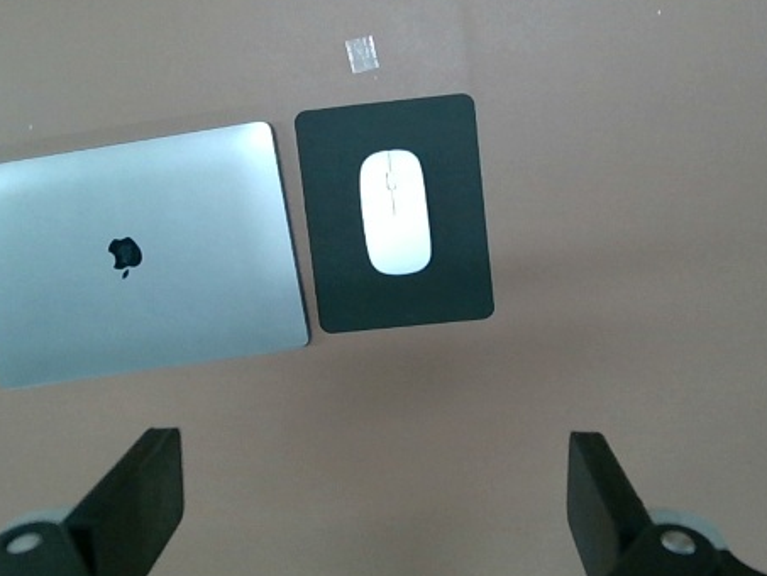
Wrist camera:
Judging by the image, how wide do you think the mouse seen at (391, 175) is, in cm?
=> 5.9 cm
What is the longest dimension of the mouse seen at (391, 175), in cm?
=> 11.3 cm
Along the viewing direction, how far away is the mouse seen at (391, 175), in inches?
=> 23.4 in
